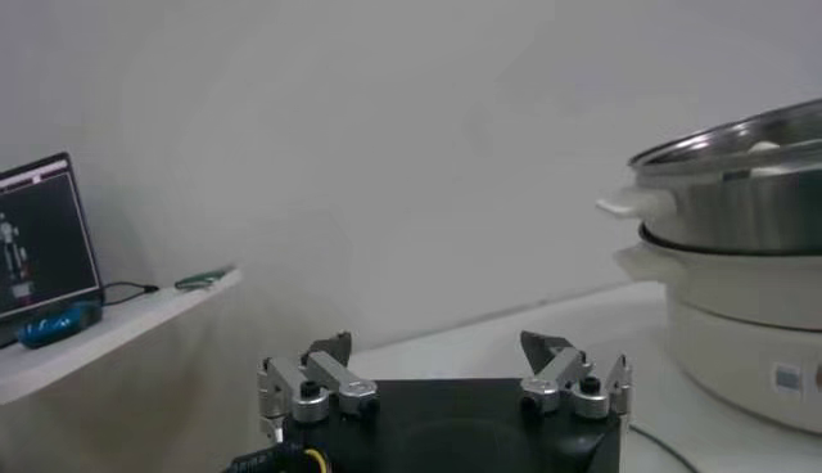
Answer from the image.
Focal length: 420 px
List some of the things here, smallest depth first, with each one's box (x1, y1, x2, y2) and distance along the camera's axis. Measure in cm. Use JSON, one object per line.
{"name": "white electric steamer pot", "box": [597, 100, 822, 433], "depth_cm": 29.9}
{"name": "blue computer mouse", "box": [17, 302, 101, 348], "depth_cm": 43.2}
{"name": "green object", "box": [175, 265, 235, 290], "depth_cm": 54.4}
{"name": "black laptop", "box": [0, 153, 101, 346], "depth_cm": 67.3}

